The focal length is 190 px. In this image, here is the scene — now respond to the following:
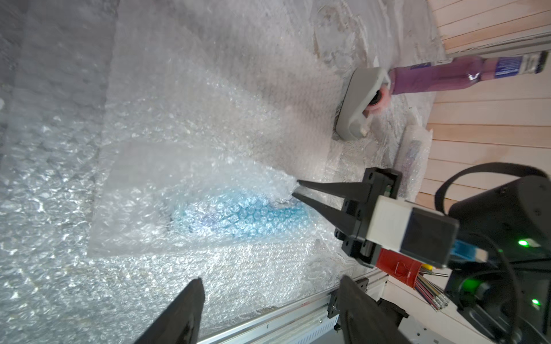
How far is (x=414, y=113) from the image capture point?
1.859ft

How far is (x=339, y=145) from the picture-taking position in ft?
1.214

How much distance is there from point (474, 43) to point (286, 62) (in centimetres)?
71.6

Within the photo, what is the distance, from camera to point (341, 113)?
0.347 metres

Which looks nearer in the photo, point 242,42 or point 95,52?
point 95,52

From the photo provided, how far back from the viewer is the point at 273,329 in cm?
37.0

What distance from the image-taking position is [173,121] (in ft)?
0.640

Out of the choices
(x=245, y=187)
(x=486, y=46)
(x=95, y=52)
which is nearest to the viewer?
(x=95, y=52)

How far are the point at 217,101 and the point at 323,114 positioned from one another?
0.185m

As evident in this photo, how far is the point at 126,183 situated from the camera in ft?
0.596

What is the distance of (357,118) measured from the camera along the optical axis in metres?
0.340

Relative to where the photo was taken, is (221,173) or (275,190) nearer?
(221,173)

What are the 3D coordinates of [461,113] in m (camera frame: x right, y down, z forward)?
(0.632, -0.195, 0.636)

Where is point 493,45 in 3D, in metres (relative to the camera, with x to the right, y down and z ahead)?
(0.658, -0.362, 0.569)

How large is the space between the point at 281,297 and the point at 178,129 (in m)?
0.326

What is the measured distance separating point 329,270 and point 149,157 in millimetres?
435

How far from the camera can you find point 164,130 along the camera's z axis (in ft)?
0.629

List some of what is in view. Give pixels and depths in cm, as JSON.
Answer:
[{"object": "grey tape dispenser", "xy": [357, 104], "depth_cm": 33.1}, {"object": "purple wine bottle", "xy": [432, 79], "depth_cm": 36.1}]
